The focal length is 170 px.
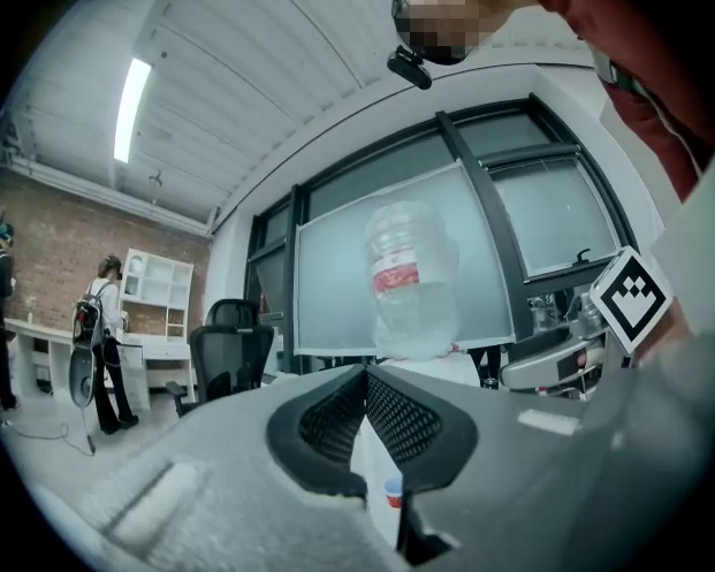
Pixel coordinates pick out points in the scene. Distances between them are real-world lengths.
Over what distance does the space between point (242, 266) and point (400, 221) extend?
223.7cm

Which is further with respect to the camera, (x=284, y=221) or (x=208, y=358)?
(x=284, y=221)

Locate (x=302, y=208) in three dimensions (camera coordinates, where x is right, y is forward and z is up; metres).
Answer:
(-0.611, 1.774, 0.849)

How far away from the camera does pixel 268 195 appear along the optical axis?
74.36 inches

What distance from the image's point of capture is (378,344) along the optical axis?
0.471 metres

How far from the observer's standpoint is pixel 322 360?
4.476 feet

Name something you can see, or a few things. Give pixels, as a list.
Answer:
- cup [393,494]

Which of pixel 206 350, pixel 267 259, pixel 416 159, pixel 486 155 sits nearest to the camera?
pixel 206 350

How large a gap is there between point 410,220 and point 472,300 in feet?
2.336

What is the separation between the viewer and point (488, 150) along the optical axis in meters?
0.923

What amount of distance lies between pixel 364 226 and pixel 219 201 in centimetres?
246.0

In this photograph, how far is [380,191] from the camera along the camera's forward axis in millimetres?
1274

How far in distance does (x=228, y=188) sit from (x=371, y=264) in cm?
263.6

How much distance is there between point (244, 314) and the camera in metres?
0.819

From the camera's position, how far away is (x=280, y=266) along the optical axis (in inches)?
70.87

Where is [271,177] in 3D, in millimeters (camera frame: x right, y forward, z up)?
(-973, 1648, 1211)

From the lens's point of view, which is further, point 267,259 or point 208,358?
point 267,259

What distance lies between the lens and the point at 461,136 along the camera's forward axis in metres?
0.880
